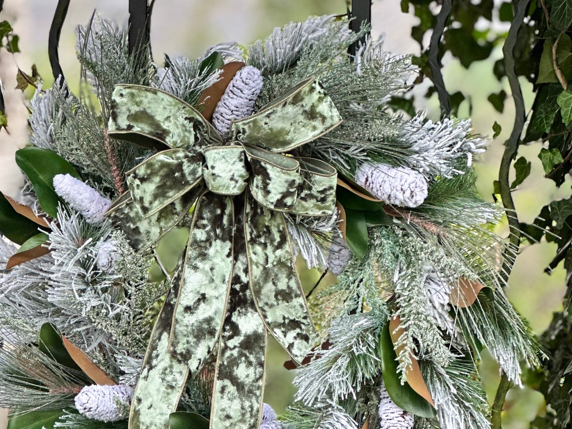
the ribbon loop seen at <289, 119> len:
0.12 metres
the pinecone seen at <393, 184> measured width:
0.04 metres
the ribbon loop seen at <289, 119> - width:
0.06 metres
length (the white flocked pinecone seen at <238, 99>):
0.09 metres
the pinecone seen at <393, 184> length estimate:
0.08 metres
